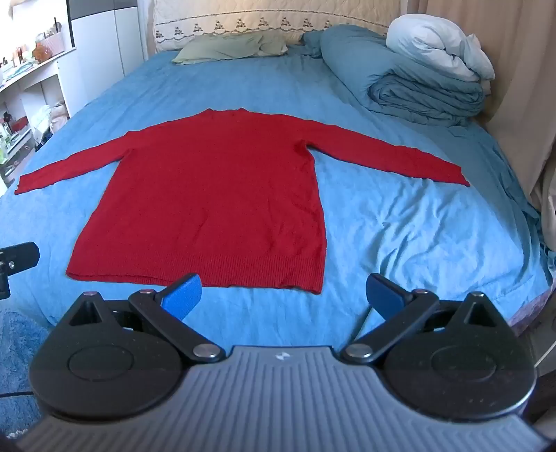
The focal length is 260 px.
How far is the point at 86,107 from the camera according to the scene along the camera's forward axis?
0.79 metres

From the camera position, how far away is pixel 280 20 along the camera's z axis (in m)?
1.41

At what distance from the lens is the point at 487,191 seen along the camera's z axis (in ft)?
1.75

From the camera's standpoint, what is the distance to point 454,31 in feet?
1.75

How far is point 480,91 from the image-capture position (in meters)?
0.65

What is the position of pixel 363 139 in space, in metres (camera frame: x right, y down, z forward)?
(0.210, -0.207, 0.626)

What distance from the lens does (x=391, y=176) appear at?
1.753 ft

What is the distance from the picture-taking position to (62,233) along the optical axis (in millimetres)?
382

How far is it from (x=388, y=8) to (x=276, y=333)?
2.10 meters

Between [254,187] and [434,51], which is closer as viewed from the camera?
[254,187]

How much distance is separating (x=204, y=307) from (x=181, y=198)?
21.8cm

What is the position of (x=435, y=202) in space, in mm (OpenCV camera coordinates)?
(323, -34, 478)

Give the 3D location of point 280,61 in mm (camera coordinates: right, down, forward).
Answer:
(-13, -828, 1180)

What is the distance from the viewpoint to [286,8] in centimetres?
135.2

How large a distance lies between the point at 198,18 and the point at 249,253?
74.17 inches

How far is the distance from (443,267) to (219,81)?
40.57 inches

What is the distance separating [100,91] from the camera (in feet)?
3.70

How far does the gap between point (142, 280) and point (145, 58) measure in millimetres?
2150

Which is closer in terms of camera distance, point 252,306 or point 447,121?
point 252,306

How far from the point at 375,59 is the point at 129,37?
1.79 metres

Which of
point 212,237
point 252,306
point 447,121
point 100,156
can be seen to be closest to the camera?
point 252,306

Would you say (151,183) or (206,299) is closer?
(206,299)

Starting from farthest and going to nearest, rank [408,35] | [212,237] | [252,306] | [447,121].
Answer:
[447,121] → [408,35] → [212,237] → [252,306]
